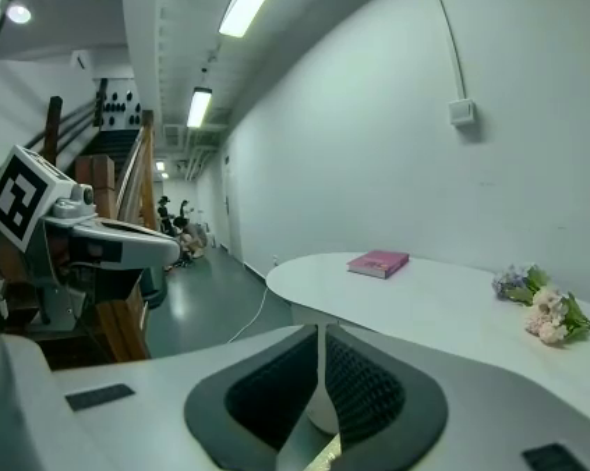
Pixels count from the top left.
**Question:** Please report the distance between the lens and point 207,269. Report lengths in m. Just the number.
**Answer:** 3.65

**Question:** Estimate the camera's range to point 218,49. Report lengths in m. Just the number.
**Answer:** 1.97

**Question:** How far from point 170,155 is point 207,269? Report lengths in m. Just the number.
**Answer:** 3.04

